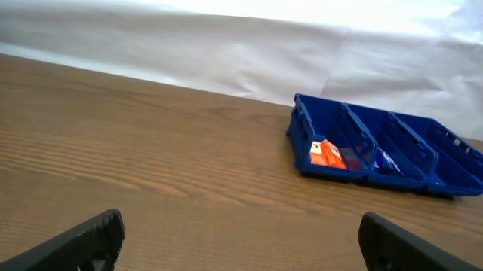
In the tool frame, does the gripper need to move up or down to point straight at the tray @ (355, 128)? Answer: down
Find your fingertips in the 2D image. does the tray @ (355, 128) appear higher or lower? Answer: higher
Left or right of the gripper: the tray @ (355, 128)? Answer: right
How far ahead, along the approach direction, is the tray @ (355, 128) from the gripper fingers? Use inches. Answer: 12.5
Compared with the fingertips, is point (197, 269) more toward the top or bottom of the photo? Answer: bottom
